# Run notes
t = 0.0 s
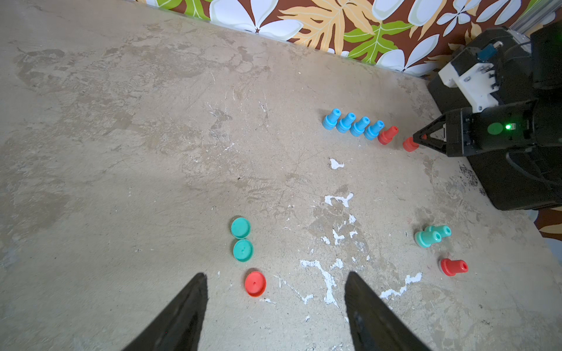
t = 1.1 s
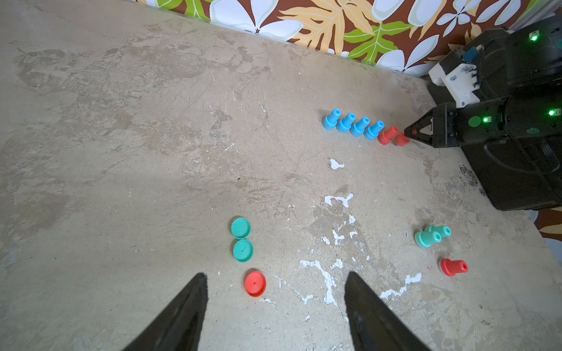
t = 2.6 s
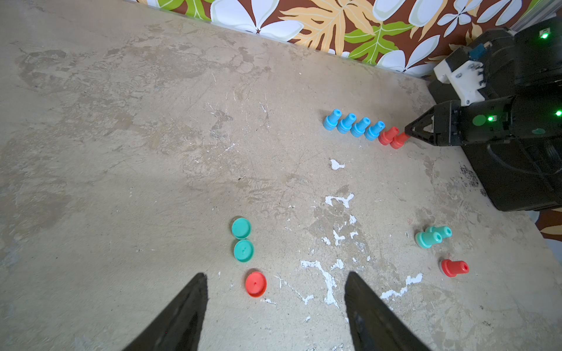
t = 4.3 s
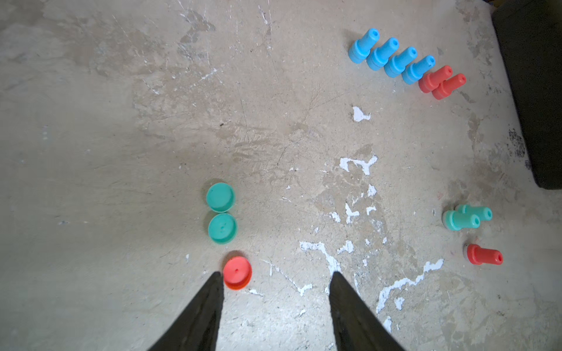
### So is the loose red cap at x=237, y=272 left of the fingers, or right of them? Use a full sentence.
To line up with the loose red cap at x=237, y=272, the gripper must shift left.

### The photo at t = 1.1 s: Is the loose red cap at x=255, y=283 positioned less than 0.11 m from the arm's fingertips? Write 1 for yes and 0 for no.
0

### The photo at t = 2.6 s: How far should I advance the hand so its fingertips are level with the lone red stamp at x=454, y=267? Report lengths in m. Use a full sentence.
The gripper's remaining advance to be level with the lone red stamp at x=454, y=267 is 0.161 m.

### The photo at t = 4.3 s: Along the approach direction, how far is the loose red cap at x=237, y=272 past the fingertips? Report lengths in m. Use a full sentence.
The remaining forward travel before the fingers are even with the loose red cap at x=237, y=272 is 0.062 m.

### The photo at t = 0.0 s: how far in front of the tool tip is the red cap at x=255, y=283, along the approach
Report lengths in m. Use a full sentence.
The fingertips would draw even with the red cap at x=255, y=283 after a forward move of 0.099 m.

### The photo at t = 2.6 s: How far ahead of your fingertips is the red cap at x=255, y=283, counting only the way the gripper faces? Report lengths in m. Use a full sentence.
Moving straight along its axis, the tool tip reaches the level of the red cap at x=255, y=283 after 0.099 m.

